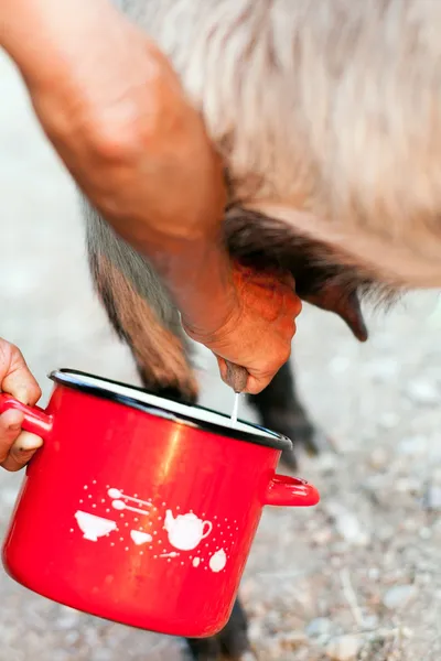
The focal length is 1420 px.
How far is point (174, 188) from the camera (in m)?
0.80
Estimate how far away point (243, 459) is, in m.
0.90
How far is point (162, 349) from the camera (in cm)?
118.2
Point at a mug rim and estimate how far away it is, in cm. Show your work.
Location: (163, 412)
Opposite edges: (51, 372), (291, 447)
Size in the image = √((291 − 51)² + (447 − 372)²) = 251 px
Physical size ≈ 16.0 cm
Distance = focal length × physical size ÷ size in the image = 1420 × 16.0 ÷ 251 = 90.5 cm
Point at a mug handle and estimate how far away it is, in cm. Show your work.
Location: (291, 492)
Opposite edges: (267, 489), (319, 495)
Size in the image = √((319 − 267)² + (495 − 489)²) = 52 px
Physical size ≈ 3.5 cm
Distance = focal length × physical size ÷ size in the image = 1420 × 3.5 ÷ 52 = 95.6 cm
